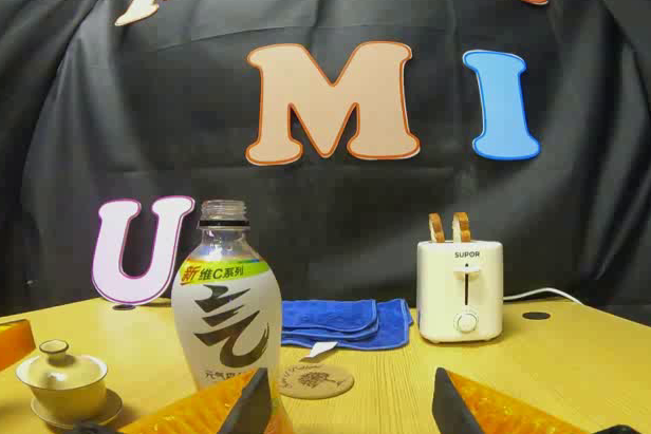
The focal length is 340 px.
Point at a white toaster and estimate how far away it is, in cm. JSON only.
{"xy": [462, 288], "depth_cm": 46.5}
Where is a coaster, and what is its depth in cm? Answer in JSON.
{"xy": [315, 381], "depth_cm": 35.7}
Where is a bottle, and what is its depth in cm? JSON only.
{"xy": [227, 326], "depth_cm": 15.8}
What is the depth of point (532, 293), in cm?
71.2
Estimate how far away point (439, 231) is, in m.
0.574
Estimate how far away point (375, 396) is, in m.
0.322
